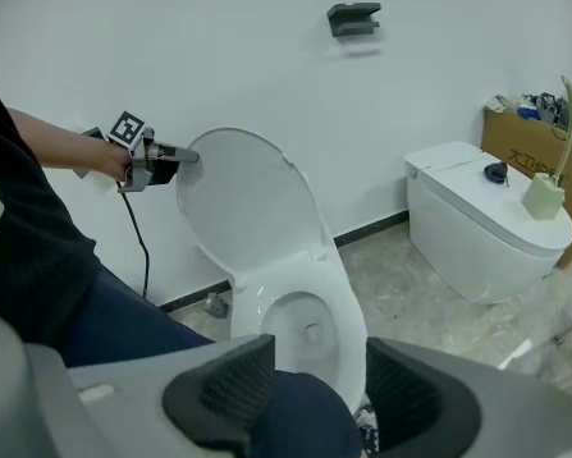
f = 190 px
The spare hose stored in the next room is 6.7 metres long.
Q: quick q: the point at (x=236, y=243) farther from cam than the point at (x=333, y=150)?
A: No
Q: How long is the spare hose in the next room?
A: The spare hose is 6.7 metres long.
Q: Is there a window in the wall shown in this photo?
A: No, the visible part of the wall has no window.
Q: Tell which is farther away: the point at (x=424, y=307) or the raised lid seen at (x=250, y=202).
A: The point at (x=424, y=307)
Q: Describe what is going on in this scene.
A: A person holding a gripper device is reaching toward the raised lid of a white toilet beside a plain pale wall. Another white toilet stands to the right with small items on top and a cardboard box behind it. Two dark gripper fingers show at the bottom of the view.
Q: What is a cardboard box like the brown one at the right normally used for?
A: It is normally used for packing, storing or carrying things.
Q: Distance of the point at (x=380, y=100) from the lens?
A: Roughly 69.2 centimeters
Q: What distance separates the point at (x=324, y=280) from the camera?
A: Roughly 50.3 centimeters
